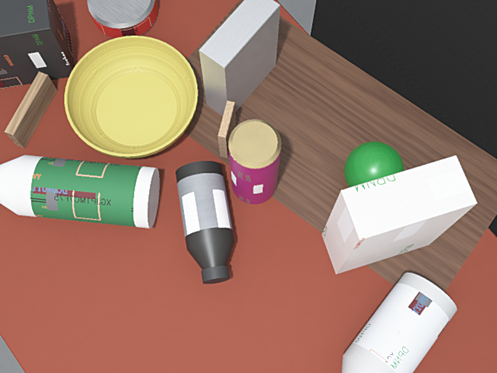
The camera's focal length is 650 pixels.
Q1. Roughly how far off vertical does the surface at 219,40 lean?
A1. ~90 deg

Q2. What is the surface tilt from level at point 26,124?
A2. ~90 deg

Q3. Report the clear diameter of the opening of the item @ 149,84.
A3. ~5.9 inches

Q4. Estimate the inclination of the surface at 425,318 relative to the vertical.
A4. ~75 deg

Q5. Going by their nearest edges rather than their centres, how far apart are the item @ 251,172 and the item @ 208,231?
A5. ~0.3 inches

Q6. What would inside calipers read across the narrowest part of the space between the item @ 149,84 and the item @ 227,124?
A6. ~1.4 inches

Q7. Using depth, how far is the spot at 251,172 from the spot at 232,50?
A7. ~5.2 inches

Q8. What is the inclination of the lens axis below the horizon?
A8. ~72 deg

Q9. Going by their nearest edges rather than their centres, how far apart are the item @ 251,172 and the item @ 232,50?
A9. ~2.4 inches

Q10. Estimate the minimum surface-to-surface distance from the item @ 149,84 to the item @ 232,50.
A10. ~0.3 inches

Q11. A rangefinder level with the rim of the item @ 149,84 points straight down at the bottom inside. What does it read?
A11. ~1.6 inches

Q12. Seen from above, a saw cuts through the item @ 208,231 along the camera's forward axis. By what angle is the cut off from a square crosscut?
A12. ~80 deg

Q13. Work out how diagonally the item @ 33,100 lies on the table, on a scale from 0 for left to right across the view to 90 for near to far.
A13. ~67 deg

